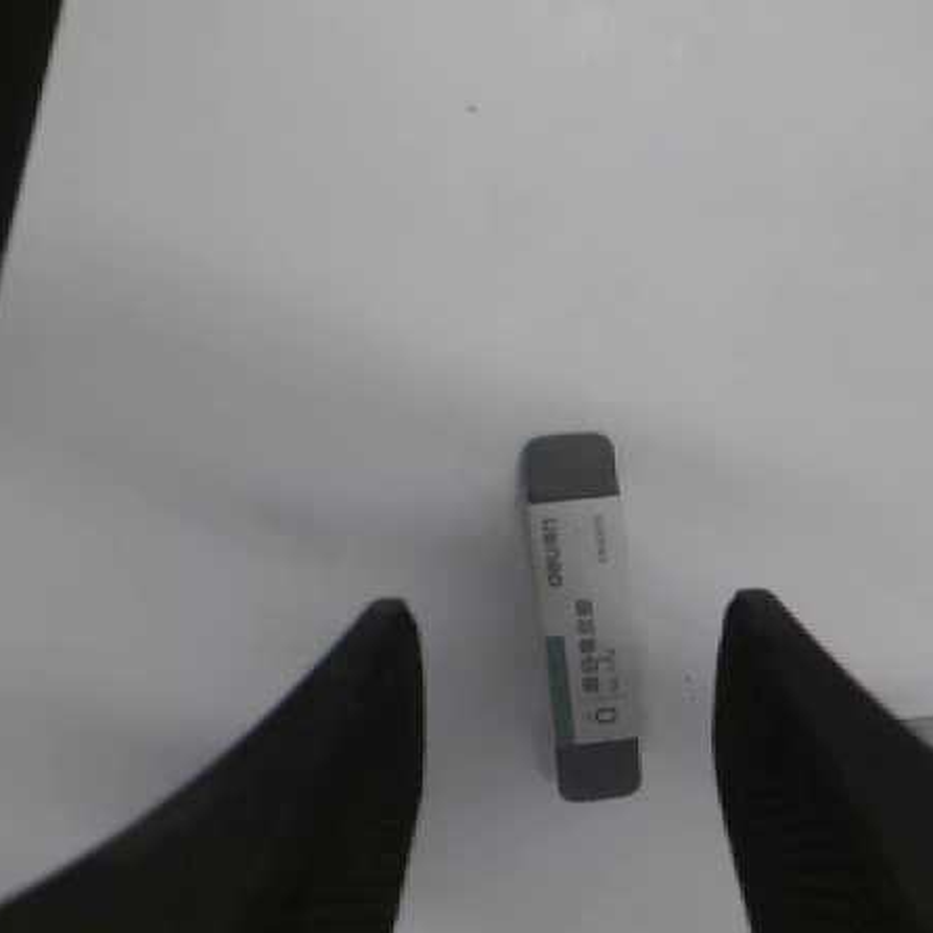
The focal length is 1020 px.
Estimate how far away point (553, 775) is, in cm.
19.4
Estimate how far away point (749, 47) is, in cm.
17.0
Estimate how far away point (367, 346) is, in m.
0.178
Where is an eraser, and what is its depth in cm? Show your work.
Pixel: (570, 471)
Endpoints: (565, 436), (608, 797)
Size in pixels = √((608 − 565)² + (797 − 436)²) = 364 px
Physical size ≈ 6.5 cm
Depth = focal length × physical size / size in pixels = 1020 × 6.5 / 364 = 18.2 cm
